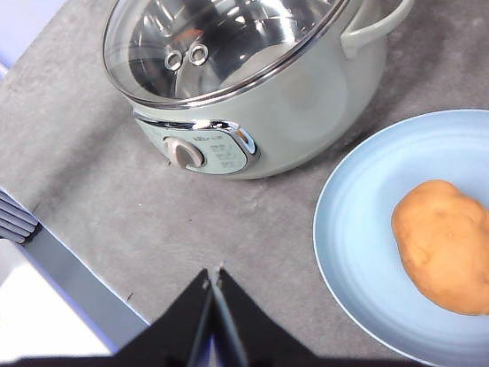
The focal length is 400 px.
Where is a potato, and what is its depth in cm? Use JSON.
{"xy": [445, 243], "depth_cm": 25.6}
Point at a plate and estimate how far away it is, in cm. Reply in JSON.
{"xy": [356, 248], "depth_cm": 33.0}
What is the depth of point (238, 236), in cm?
39.0
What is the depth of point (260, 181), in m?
0.407
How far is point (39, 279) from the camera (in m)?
0.475
